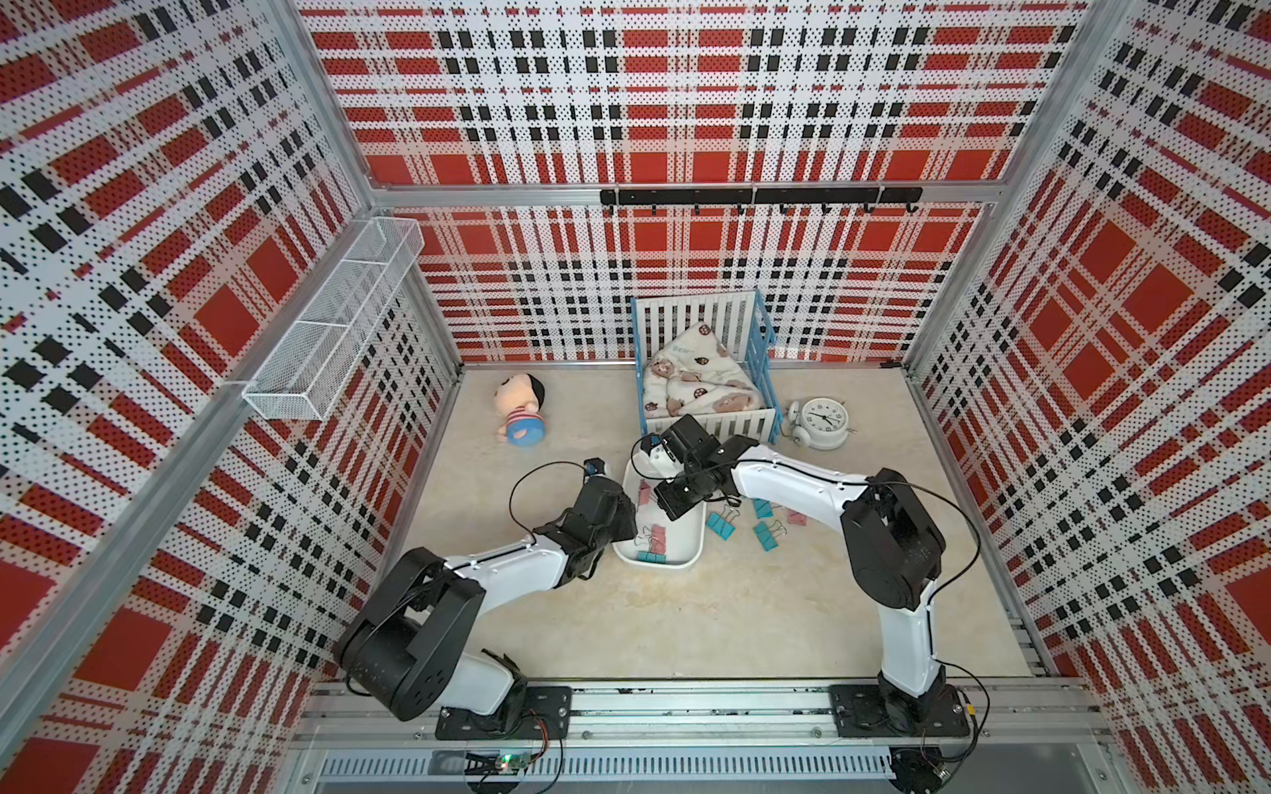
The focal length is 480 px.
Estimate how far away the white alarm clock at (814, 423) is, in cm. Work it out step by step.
Actual size ~ 13.8 cm
Opposite edges: (782, 423), (847, 423)
Size in pixels = 847 - 782 = 65 px
Distance from the camera = focal length * actual size / size in pixels = 480 * 13.8 / 65 = 101.9 cm
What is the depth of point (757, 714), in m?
0.76
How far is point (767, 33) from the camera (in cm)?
74.2
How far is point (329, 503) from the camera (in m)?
0.82
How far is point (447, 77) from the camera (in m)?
0.78
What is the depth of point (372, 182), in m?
0.89
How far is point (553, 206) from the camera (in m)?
0.96
